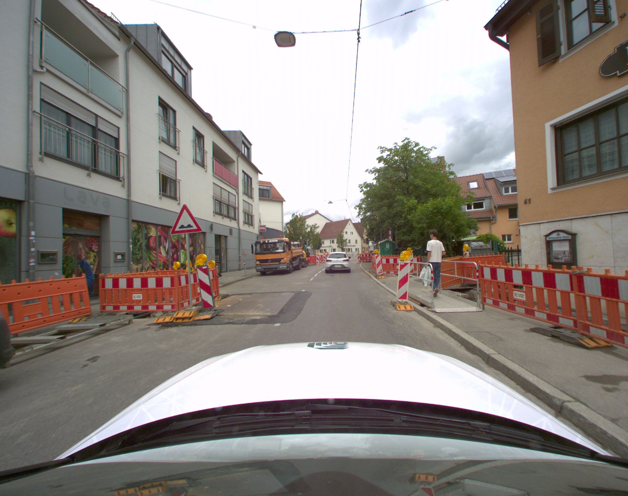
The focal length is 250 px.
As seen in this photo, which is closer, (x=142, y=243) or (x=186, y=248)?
(x=142, y=243)

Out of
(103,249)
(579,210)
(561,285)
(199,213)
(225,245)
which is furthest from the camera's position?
(225,245)

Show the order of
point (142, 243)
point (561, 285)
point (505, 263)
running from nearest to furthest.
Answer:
1. point (561, 285)
2. point (505, 263)
3. point (142, 243)

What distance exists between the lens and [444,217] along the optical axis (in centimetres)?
1381

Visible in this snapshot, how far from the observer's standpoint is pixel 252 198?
84.3ft

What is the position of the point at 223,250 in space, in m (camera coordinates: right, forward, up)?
(-6.89, 19.30, -0.23)

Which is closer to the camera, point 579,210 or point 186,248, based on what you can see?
point 579,210

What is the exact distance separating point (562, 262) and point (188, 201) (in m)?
16.3

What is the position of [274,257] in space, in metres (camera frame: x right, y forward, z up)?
(-2.65, 17.02, -0.62)

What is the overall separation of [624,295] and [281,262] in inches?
607

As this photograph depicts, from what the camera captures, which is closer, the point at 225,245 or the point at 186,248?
the point at 186,248

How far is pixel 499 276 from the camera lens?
4.97 metres

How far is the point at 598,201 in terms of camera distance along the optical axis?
15.3ft

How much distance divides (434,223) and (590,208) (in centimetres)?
775

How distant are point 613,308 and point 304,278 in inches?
439

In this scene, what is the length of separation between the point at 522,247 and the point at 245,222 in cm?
2151

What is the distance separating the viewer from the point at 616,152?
4.63 m

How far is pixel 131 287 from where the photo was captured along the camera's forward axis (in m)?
6.64

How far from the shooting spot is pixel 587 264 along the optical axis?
487 centimetres

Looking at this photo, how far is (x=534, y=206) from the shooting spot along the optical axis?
579 cm

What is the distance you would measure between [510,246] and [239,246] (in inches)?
755

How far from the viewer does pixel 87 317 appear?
631 centimetres

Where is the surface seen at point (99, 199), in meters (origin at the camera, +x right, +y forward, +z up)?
(-7.84, 9.42, 1.73)
